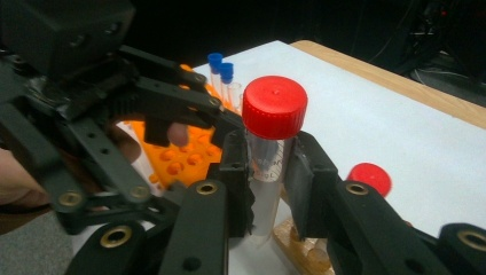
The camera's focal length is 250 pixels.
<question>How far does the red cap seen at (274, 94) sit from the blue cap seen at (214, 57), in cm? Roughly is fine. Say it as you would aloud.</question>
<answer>twenty-three centimetres</answer>
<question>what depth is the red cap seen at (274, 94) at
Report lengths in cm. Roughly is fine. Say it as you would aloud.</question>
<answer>seven centimetres</answer>
